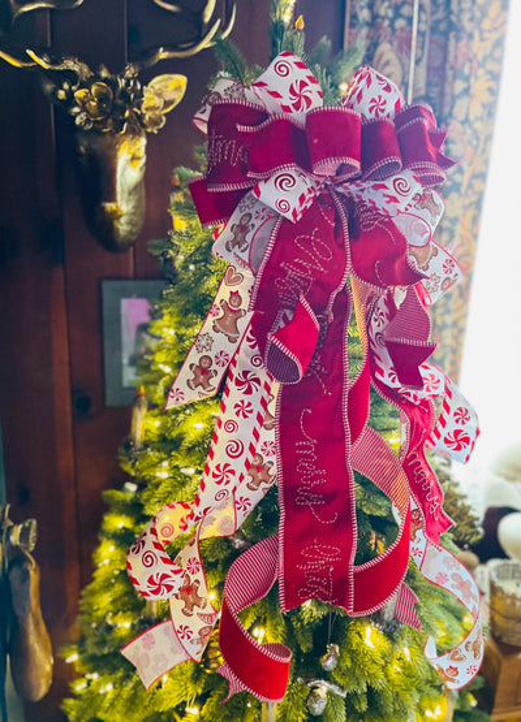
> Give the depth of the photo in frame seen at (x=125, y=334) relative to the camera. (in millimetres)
1604 mm.
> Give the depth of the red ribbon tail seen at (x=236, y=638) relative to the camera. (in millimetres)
810 mm.
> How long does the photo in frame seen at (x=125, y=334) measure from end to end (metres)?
0.280 m.
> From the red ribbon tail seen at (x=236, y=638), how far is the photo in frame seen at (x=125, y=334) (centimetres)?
92.0 cm.
